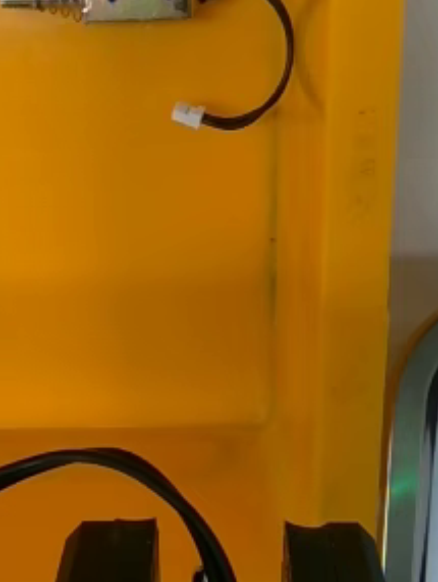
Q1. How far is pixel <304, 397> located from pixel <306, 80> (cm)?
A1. That's roughly 8.3 centimetres.

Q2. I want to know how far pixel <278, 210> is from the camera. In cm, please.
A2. Pixel <278, 210> sits about 24.7 centimetres away.

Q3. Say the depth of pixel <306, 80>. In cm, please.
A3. The camera is 19.0 centimetres from pixel <306, 80>.

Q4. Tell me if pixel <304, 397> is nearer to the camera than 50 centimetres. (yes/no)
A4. Yes.

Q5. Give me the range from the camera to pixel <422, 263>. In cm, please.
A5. About 25.7 centimetres from the camera.

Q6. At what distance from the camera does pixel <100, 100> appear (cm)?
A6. That's 23.1 centimetres.

